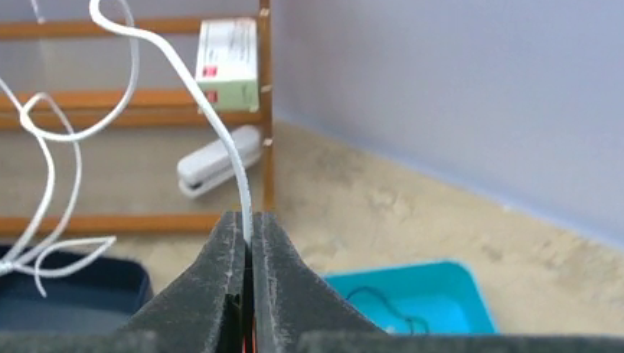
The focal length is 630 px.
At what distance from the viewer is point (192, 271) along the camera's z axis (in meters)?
0.102

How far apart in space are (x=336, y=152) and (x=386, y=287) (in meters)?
0.214

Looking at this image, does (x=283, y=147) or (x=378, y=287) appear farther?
(x=283, y=147)

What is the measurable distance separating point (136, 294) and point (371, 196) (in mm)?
278

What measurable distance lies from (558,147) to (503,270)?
13.4 cm

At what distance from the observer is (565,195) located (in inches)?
26.57

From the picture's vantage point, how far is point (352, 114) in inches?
29.39

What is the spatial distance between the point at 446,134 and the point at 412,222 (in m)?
0.103

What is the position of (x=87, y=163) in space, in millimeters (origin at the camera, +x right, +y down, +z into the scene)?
(-271, -15, 733)

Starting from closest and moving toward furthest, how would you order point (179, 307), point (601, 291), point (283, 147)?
point (179, 307) → point (601, 291) → point (283, 147)

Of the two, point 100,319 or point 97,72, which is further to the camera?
point 97,72

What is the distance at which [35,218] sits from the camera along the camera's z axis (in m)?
0.643

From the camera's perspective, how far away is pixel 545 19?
560mm

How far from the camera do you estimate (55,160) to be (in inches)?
29.05

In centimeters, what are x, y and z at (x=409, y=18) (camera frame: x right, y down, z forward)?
(9.5, -15.6, 62.4)

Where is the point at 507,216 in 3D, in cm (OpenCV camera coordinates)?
(21.1, 4.3, 70.3)

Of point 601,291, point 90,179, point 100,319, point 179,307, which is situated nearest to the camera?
point 179,307

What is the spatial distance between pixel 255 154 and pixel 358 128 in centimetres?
13.3

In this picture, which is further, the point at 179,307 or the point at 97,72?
the point at 97,72

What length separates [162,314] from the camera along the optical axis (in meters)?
0.083

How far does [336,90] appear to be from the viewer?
0.733 m

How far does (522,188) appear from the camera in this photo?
2.283ft

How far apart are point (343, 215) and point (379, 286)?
0.384 feet
